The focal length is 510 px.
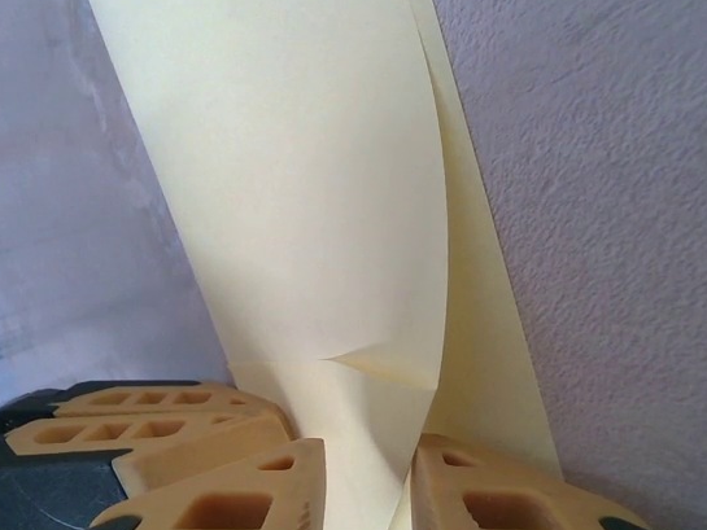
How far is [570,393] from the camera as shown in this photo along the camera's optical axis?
7.3cm

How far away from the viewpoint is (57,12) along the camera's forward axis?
0.162 metres

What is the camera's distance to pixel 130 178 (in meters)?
0.161

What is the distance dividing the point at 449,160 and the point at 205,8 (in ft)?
0.218

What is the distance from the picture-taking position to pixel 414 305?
89 mm

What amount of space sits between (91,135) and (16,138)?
0.318ft

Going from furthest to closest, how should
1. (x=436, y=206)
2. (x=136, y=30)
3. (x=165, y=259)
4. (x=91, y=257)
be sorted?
(x=91, y=257) > (x=165, y=259) > (x=136, y=30) > (x=436, y=206)

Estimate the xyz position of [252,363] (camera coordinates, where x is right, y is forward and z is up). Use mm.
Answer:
(-27, 139, -27)

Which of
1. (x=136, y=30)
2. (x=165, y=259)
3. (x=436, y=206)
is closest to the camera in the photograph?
(x=436, y=206)

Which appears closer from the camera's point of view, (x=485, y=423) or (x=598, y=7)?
(x=598, y=7)

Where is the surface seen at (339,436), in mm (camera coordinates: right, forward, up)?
(-3, 115, -39)

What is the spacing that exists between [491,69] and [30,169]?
0.792 ft

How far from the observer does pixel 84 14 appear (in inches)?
5.83

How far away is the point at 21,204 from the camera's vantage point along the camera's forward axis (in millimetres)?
274

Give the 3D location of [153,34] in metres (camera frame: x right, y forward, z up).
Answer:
(-0.048, 0.125, 0.056)

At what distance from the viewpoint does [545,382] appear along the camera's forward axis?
0.248ft

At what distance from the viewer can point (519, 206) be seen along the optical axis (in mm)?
70

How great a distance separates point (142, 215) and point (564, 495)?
144 mm

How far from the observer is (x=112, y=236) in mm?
189

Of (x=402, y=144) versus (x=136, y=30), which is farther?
(x=136, y=30)

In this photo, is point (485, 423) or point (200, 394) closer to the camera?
point (485, 423)

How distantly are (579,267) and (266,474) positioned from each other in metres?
0.053

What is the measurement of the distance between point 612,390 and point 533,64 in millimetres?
45
